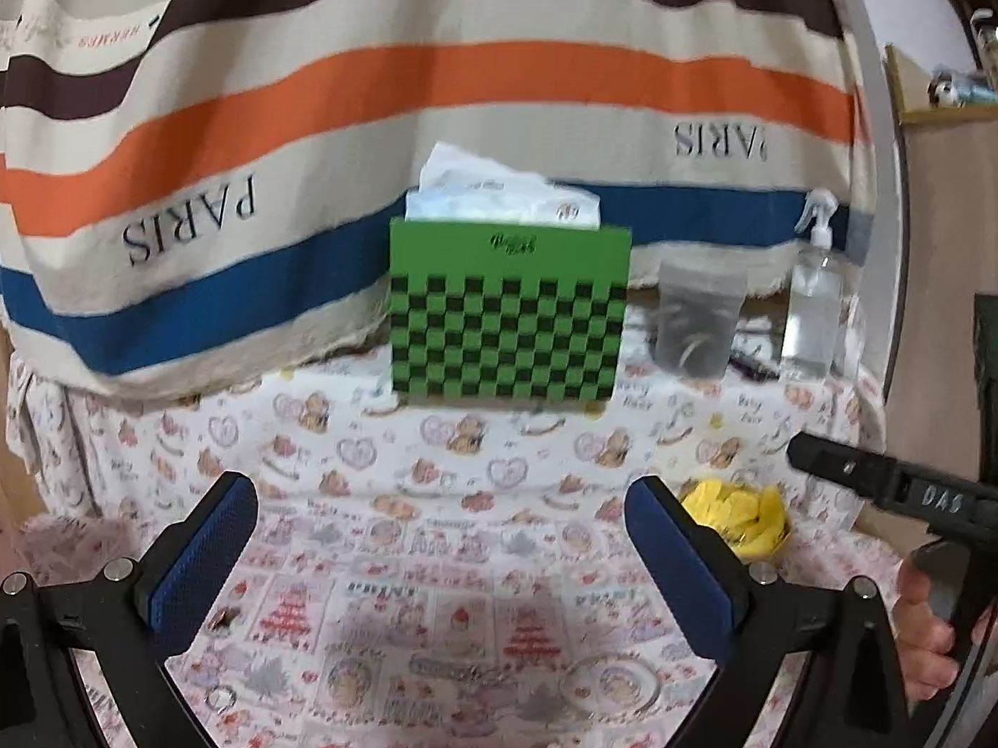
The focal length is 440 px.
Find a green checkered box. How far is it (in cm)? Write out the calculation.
Location: (493, 310)
Edges: (390, 307), (623, 315)
Span in pixels = √((623 - 390)² + (315 - 307)²) = 233 px
Actual span ≈ 17.1 cm
Depth = focal length · actual span / span in pixels = 440 · 17.1 / 233 = 32.3 cm
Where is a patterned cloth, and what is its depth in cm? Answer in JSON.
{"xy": [437, 611], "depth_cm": 27.4}
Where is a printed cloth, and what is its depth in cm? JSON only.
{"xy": [200, 85], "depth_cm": 25.1}
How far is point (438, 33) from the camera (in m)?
0.322
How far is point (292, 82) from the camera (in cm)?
28.1
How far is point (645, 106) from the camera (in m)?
0.344
